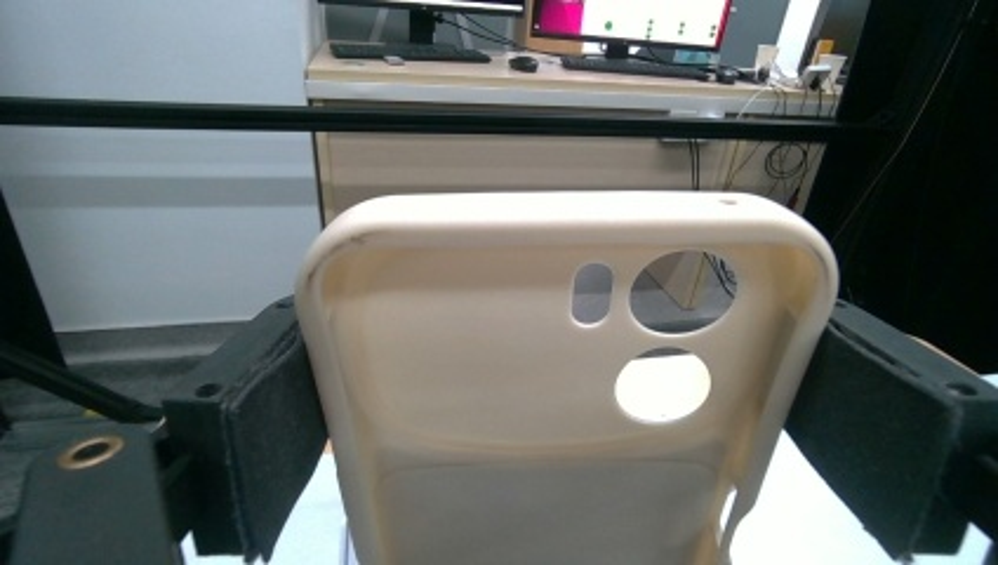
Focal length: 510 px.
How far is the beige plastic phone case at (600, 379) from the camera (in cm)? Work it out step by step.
Physical size ~ 7.5 cm
Edges: (316, 379), (799, 379)
Apparent size = 799 - 316 = 483 px
Depth = focal length * physical size / apparent size = 510 * 7.5 / 483 = 7.9 cm
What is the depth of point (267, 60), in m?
1.13
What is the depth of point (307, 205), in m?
1.31
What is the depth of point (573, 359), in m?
0.08
